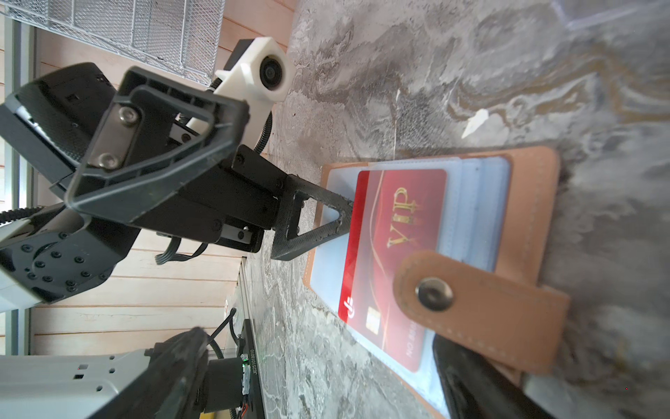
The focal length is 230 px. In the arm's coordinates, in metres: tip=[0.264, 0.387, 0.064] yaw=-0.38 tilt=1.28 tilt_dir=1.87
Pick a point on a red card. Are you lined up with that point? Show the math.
Red card: at (399, 199)
Going straight down, the gripper lands at: (397, 336)
Error right in the picture ≈ 0.014 m
Error up in the picture ≈ 0.060 m
Picture right, in the arm's axes = (cos(yaw), sin(yaw)) = (cos(-0.38), sin(-0.38)) = (0.929, -0.371)
Picture up, in the arm's axes = (-sin(yaw), cos(yaw)) = (0.371, 0.929)
Move = error right × picture right + error up × picture up = 0.014 × (0.929, -0.371) + 0.060 × (0.371, 0.929) = (0.035, 0.051) m
Target = tip + move = (0.264, 0.387) + (0.035, 0.051) = (0.299, 0.438) m
Length of the move = √(0.035² + 0.051²) = 0.062 m
Lined up (within 0.02 m)? 0.062 ≥ 0.02, so no
